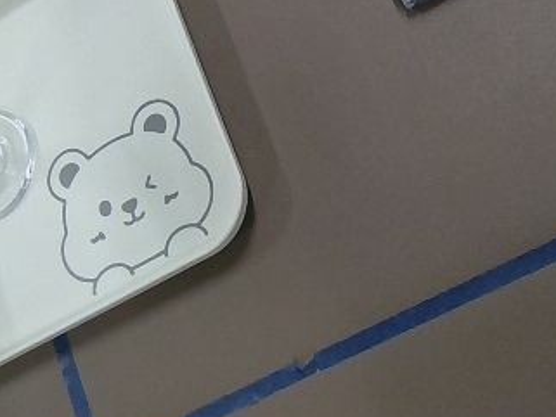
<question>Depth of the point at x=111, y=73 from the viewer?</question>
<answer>48.6 cm</answer>
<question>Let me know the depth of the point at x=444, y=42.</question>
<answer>40.4 cm</answer>
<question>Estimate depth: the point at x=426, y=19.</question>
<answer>41.0 cm</answer>
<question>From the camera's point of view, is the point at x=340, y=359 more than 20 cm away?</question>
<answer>yep</answer>
